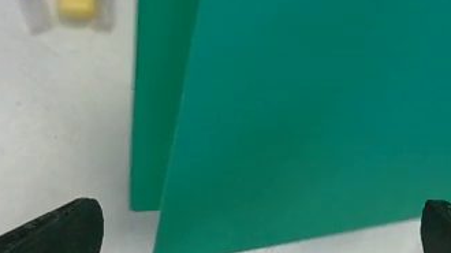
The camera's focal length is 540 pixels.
With the picture turned half a revolution, where would the green folder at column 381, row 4 lie relative to the gripper, left or right?
Answer:
left
If you stood in front of the camera looking at it, would the green folder be on your right?
Answer:
no
